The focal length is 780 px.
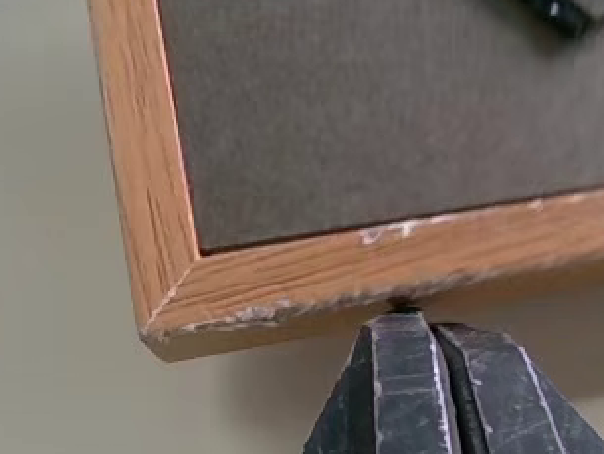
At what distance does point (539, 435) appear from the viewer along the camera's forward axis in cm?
6.9

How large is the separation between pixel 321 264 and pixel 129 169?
0.104 feet

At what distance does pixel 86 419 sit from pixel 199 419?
0.021 meters

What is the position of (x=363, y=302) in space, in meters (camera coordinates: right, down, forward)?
(0.009, 0.010, 0.107)

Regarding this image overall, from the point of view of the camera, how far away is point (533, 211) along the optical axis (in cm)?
11.2

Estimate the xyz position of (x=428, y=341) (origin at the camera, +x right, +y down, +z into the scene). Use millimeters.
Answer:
(14, 13, 87)

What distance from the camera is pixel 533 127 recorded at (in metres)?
0.118

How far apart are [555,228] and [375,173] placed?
0.090ft

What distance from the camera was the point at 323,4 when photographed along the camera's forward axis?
0.128m

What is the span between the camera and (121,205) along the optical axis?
115mm

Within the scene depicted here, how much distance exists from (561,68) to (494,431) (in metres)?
0.073

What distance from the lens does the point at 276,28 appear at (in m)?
0.126

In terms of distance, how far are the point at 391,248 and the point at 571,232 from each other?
0.027 metres

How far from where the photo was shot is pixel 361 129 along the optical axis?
11.8cm

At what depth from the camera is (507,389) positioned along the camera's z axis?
7.6cm

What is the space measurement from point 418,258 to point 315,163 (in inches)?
0.82

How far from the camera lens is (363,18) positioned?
127 mm

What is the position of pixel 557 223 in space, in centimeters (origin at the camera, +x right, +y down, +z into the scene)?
(3.7, -0.1, 11.1)
